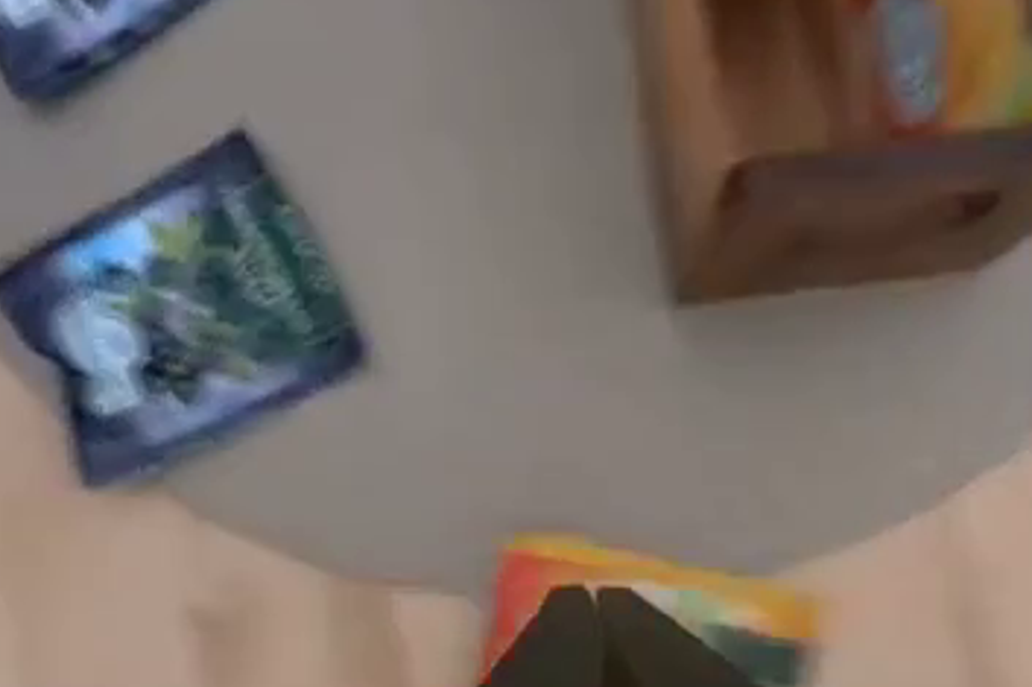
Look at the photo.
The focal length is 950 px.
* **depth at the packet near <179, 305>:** 229 millimeters
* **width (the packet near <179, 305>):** 68 millimeters
